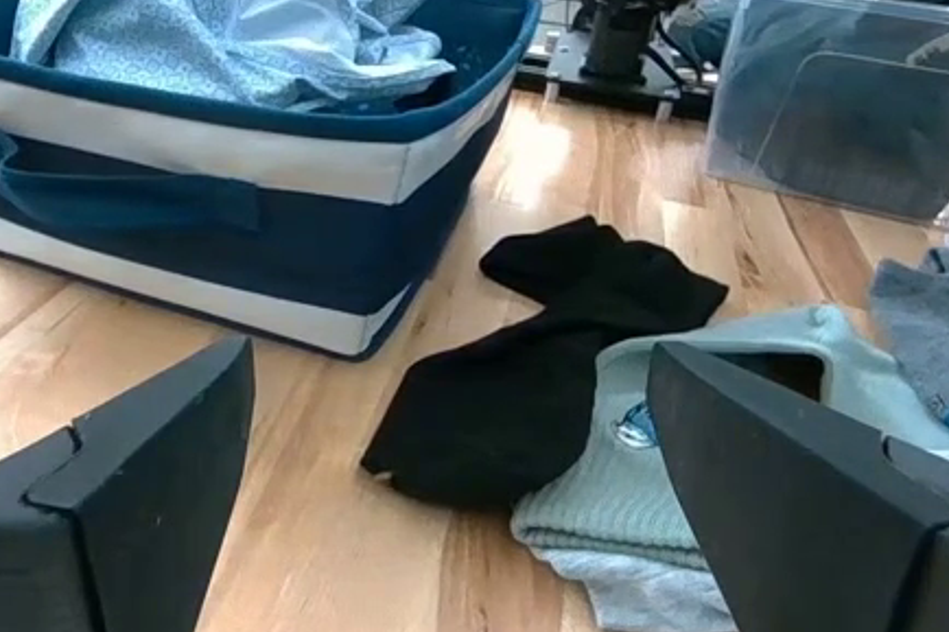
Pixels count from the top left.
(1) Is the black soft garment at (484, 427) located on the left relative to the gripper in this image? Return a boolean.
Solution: False
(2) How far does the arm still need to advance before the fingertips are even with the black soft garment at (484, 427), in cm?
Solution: Around 14.9 centimetres forward.
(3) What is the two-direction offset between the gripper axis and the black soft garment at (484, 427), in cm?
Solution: You'd move 2.7 centimetres right and 10.4 centimetres down.
